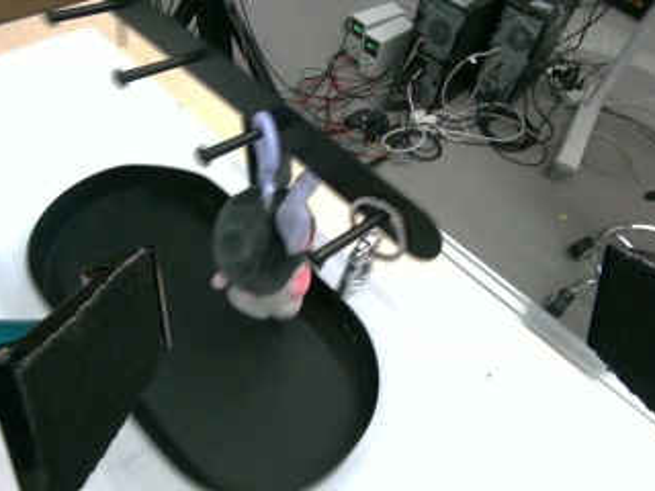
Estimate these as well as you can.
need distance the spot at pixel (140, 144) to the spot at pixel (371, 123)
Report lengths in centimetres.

113.1

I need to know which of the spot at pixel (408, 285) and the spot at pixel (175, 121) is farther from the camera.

spot at pixel (175, 121)

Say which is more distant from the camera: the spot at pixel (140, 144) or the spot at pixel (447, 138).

spot at pixel (447, 138)

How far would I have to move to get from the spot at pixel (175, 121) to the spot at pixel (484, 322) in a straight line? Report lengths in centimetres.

35.6

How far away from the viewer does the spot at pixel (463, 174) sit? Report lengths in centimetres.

141.1

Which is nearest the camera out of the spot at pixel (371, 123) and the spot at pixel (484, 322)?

spot at pixel (484, 322)

